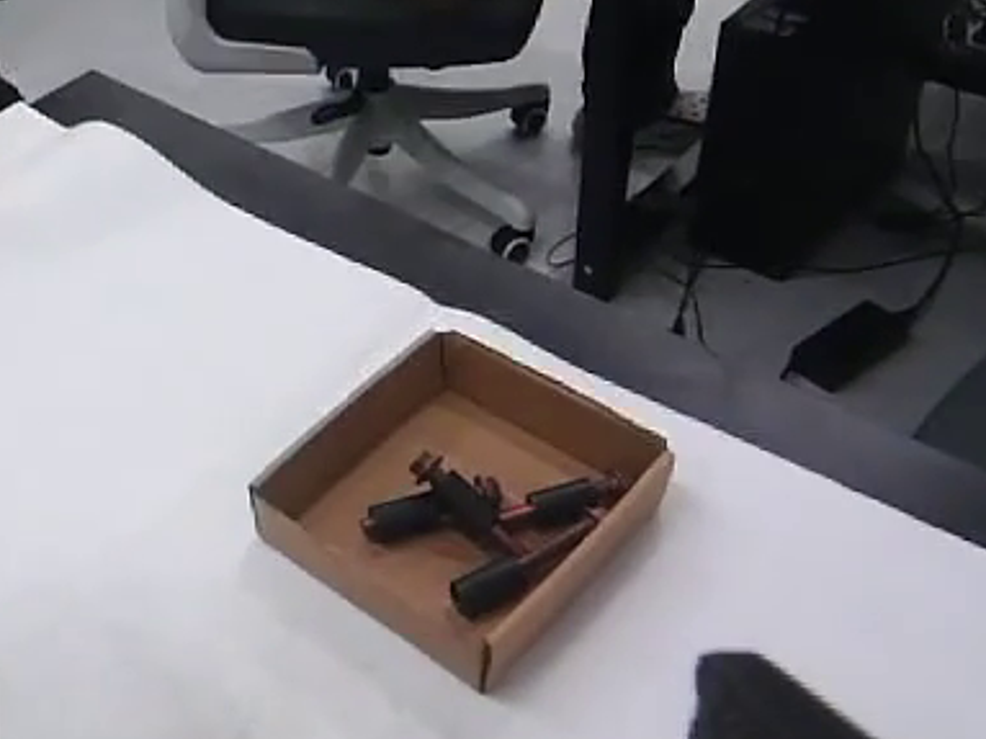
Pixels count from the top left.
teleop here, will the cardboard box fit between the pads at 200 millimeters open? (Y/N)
Y
